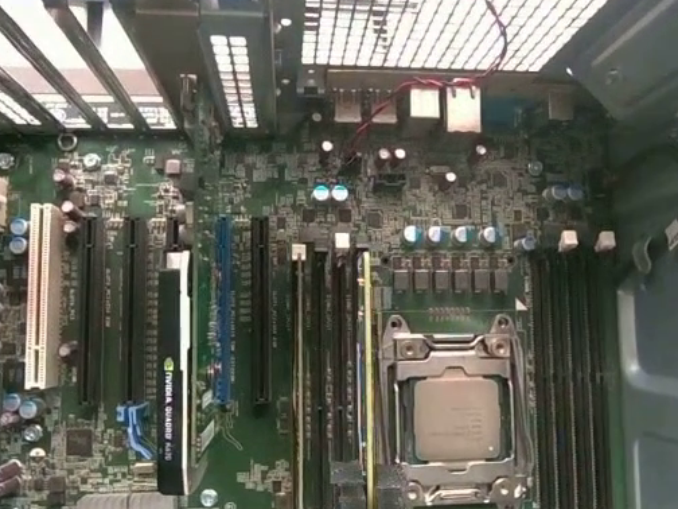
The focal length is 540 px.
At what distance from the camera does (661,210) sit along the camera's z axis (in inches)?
9.97

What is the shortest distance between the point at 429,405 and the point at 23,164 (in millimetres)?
233

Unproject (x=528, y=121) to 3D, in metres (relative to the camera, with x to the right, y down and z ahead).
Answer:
(0.101, -0.070, 0.288)

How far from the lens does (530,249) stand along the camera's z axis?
278 mm

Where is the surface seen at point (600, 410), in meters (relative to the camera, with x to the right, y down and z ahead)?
(0.135, 0.080, 0.271)

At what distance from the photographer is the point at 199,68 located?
0.202 m

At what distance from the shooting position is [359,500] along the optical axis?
0.139 m

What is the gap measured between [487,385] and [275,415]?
0.106m

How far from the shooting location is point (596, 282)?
0.924 feet

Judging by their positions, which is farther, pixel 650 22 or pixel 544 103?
pixel 544 103

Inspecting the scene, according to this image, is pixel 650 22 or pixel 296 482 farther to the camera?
pixel 296 482

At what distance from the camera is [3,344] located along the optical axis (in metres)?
0.247

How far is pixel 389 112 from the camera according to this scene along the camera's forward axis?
268 millimetres

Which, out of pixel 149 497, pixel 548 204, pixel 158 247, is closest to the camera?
pixel 149 497

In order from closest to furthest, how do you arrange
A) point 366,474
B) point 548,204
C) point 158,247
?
point 366,474 → point 158,247 → point 548,204

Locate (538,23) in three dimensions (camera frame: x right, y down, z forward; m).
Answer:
(0.079, -0.091, 0.214)

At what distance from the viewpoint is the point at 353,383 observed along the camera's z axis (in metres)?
0.258

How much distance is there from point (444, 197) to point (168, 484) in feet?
0.615

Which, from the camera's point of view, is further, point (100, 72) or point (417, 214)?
point (417, 214)

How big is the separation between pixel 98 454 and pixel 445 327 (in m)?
0.181

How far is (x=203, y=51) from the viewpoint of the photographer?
0.190m

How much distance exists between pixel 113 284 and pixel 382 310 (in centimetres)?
13.3

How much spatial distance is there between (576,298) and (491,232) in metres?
0.058
